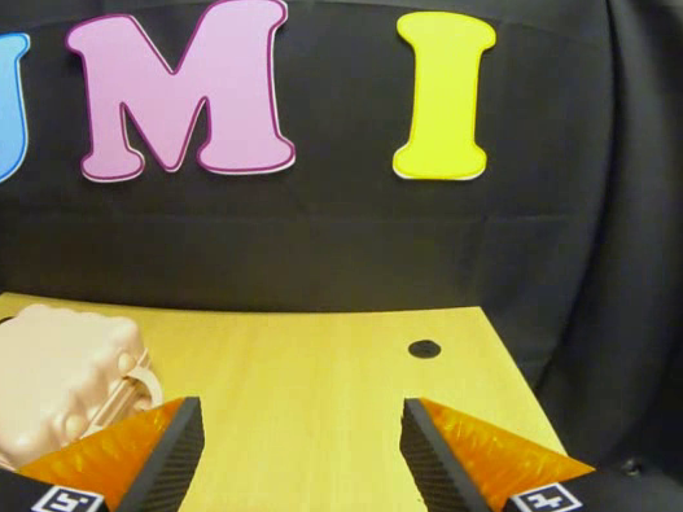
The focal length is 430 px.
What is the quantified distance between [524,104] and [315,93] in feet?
1.187

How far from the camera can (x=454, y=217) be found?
707 millimetres

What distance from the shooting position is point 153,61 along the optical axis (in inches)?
19.66

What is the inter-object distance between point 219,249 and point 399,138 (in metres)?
0.368

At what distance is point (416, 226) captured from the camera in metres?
0.707

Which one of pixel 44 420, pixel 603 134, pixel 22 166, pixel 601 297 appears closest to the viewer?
pixel 44 420

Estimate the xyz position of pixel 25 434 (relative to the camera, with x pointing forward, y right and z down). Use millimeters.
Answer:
(284, -301, 213)

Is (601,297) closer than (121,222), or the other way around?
(121,222)

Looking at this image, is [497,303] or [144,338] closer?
[144,338]

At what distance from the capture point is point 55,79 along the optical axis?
1.590ft

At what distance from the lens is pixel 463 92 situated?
60.3 centimetres

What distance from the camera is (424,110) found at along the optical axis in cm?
61.0

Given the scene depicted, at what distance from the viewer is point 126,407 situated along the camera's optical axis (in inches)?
18.43

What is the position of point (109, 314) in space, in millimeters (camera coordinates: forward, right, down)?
(733, -459, 142)

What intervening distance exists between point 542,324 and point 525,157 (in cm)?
42.5

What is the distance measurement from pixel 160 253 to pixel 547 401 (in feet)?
3.116

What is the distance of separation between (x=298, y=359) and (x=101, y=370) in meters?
0.321

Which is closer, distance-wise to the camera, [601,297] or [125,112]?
[125,112]

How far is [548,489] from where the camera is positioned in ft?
0.249

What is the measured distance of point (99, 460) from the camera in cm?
9.0

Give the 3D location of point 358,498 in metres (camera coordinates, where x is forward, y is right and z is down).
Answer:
(0.395, 0.029, 0.311)

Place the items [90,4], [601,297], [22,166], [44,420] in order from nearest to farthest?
1. [44,420]
2. [90,4]
3. [22,166]
4. [601,297]

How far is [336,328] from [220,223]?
30.0 centimetres
